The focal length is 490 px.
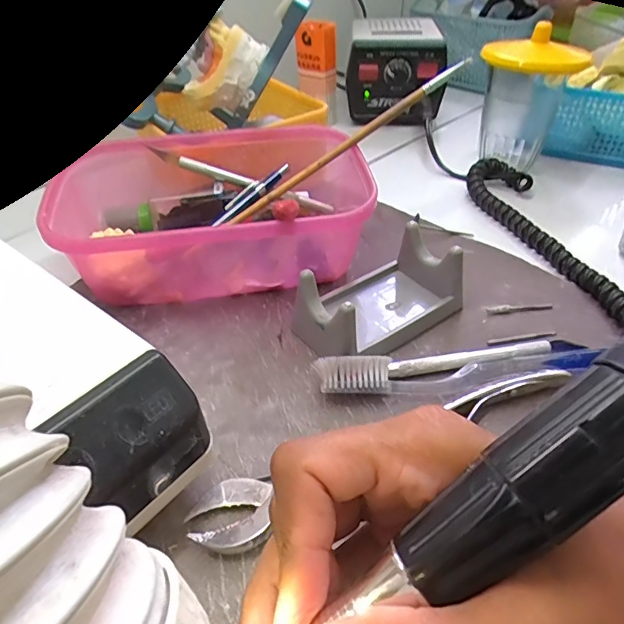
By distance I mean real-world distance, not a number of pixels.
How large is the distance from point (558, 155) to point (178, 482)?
0.458 metres

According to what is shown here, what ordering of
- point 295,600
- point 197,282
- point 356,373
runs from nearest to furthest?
1. point 295,600
2. point 356,373
3. point 197,282

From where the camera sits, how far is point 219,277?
316mm

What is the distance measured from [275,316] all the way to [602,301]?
20.3 cm

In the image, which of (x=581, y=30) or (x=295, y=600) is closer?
(x=295, y=600)

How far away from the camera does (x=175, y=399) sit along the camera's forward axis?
7.35 inches

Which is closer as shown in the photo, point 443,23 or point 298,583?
point 298,583

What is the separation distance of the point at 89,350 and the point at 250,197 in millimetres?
185

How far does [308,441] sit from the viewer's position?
14.0 cm

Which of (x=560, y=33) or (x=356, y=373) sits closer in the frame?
(x=356, y=373)

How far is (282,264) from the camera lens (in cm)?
32.6

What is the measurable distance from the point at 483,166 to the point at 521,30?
23.3 cm

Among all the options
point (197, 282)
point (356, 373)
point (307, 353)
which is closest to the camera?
point (356, 373)

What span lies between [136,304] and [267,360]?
0.314ft

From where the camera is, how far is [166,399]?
0.185 metres

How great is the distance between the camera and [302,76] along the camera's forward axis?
1.714 ft

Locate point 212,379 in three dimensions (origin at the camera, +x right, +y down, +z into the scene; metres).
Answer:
(-0.054, 0.037, 0.268)

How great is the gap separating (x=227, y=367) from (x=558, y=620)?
19.6 cm

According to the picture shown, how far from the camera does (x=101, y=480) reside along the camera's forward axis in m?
0.166

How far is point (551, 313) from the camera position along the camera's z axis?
0.302 metres

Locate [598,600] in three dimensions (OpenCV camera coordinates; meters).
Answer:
(0.069, 0.070, 0.119)

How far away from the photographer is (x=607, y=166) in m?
0.451

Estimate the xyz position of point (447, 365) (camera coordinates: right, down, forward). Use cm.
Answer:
(7.2, 2.8, 26.4)
